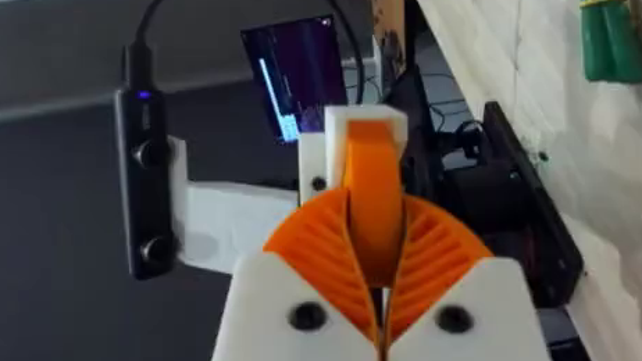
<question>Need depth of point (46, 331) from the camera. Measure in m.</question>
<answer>1.860 m.</answer>
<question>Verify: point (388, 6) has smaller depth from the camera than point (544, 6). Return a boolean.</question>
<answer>False</answer>
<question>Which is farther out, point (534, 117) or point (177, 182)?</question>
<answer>Point (534, 117).</answer>
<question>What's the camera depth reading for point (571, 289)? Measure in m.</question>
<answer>0.391 m.</answer>
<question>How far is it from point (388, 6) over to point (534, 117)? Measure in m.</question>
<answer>1.432 m.</answer>
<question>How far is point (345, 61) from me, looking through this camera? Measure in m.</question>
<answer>2.340 m.</answer>
